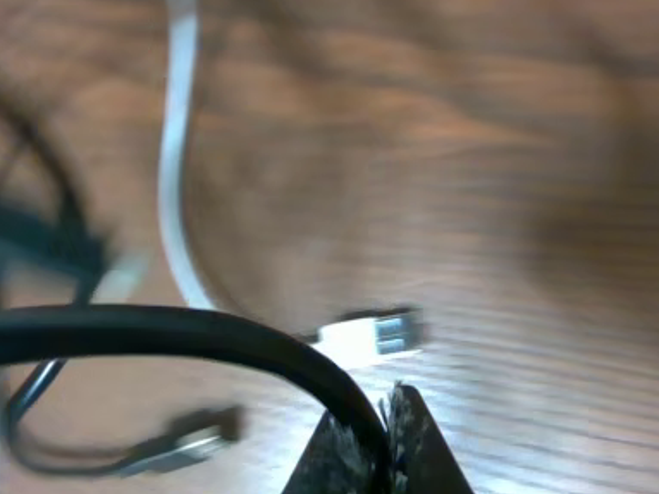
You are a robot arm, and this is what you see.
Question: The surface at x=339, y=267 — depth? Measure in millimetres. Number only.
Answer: 172

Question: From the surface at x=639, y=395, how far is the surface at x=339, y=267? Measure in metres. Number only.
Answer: 0.090

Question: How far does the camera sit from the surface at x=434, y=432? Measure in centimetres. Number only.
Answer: 7.8

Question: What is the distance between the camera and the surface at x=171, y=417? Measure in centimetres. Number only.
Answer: 19.6

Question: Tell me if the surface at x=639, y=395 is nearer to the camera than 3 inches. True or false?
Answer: False.

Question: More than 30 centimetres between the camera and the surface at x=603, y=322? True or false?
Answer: False.

